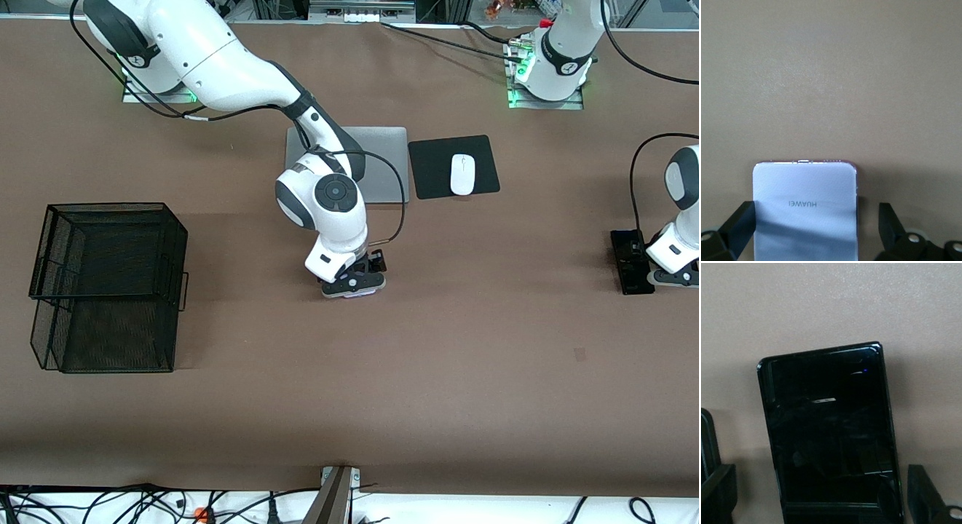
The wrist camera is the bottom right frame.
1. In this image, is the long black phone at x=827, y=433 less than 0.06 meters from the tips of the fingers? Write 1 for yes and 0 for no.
1
